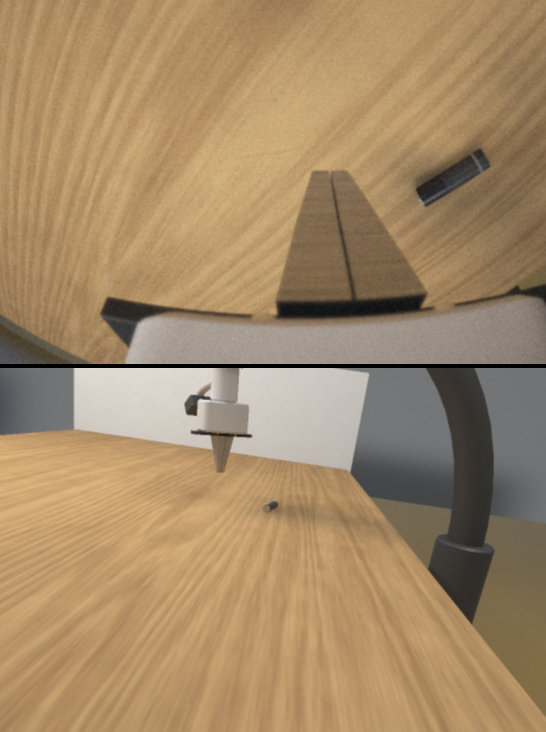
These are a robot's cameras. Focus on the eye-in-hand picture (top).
How far is the battery at x=453, y=177 displaced vertically from the end effector's aim, in the end effector frame?
Move 3.9 centimeters down.
Going 3 centimeters along the direction the fingers point: short of the battery at x=453, y=177 still?
Yep
Lateral offset direction of the battery at x=453, y=177 relative to the TCP: left or right?
Right, judging by the image.
